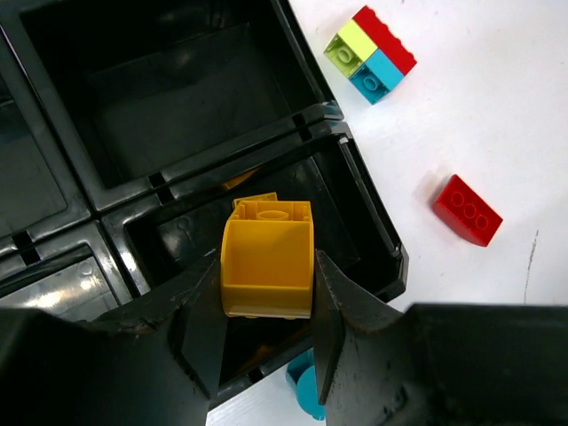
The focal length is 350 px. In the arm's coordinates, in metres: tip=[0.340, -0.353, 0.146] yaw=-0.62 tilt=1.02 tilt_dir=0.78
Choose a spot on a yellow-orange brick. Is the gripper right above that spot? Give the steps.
Yellow-orange brick: pixel (267, 252)
Spot straight below the gripper: (269, 255)
Error right in the image ~ -0.003 m
Error up in the image ~ 0.001 m
Image right, in the arm's axes = (cos(yaw), sin(yaw)) = (cos(-0.62), sin(-0.62)) = (0.814, -0.581)
Image up, in the arm's axes = (-sin(yaw), cos(yaw)) = (0.581, 0.814)
Move = error right * image right + error up * image up = -0.003 * (0.814, -0.581) + 0.001 * (0.581, 0.814) = (-0.002, 0.003) m
New position = tip + move = (0.340, -0.353) + (-0.002, 0.003) = (0.338, -0.350) m
Distance to move = sqrt((-0.002)**2 + 0.003**2) = 0.004 m
Lined up (within 0.02 m)? 0.004 < 0.02, so yes
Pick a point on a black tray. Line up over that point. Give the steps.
Black tray: pixel (378, 236)
Spot straight below the gripper: (269, 255)
Error right in the image ~ 0.104 m
Error up in the image ~ 0.015 m
Image right, in the arm's axes = (cos(yaw), sin(yaw)) = (cos(-0.62), sin(-0.62)) = (0.814, -0.581)
Image up, in the arm's axes = (-sin(yaw), cos(yaw)) = (0.581, 0.814)
Move = error right * image right + error up * image up = 0.104 * (0.814, -0.581) + 0.015 * (0.581, 0.814) = (0.093, -0.048) m
New position = tip + move = (0.340, -0.353) + (0.093, -0.048) = (0.433, -0.401) m
Distance to move = sqrt(0.093**2 + (-0.048)**2) = 0.105 m
Already lined up (within 0.02 m)? 0.105 >= 0.02, so no
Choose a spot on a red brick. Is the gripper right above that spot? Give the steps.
Red brick: pixel (468, 211)
Spot straight below the gripper: (269, 255)
Error right in the image ~ 0.201 m
Error up in the image ~ 0.039 m
Image right, in the arm's axes = (cos(yaw), sin(yaw)) = (cos(-0.62), sin(-0.62)) = (0.814, -0.581)
Image up, in the arm's axes = (-sin(yaw), cos(yaw)) = (0.581, 0.814)
Move = error right * image right + error up * image up = 0.201 * (0.814, -0.581) + 0.039 * (0.581, 0.814) = (0.186, -0.085) m
New position = tip + move = (0.340, -0.353) + (0.186, -0.085) = (0.526, -0.438) m
Distance to move = sqrt(0.186**2 + (-0.085)**2) = 0.205 m
Lined up (within 0.02 m)? 0.205 >= 0.02, so no
